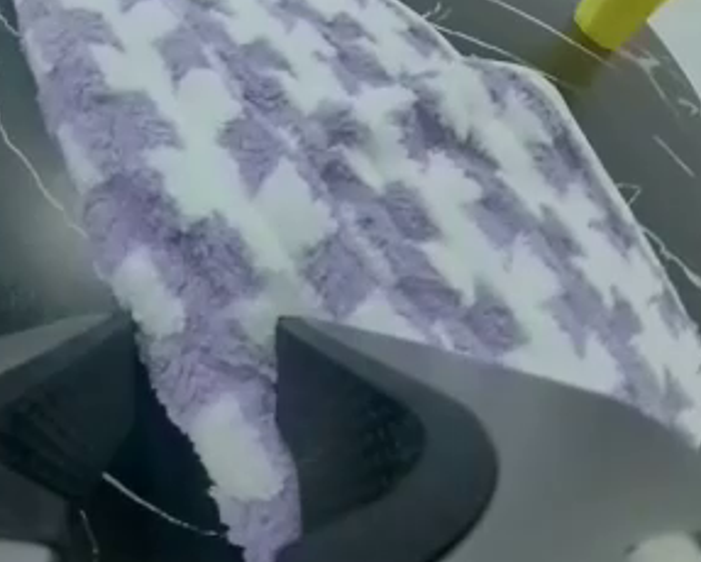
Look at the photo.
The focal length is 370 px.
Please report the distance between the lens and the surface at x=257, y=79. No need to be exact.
~13 centimetres
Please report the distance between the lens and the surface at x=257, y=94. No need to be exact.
~13 centimetres
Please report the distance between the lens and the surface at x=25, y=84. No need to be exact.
~10 centimetres
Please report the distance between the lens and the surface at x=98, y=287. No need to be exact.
~11 centimetres
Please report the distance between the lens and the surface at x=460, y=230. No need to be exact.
~14 centimetres
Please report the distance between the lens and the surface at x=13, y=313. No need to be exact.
~9 centimetres
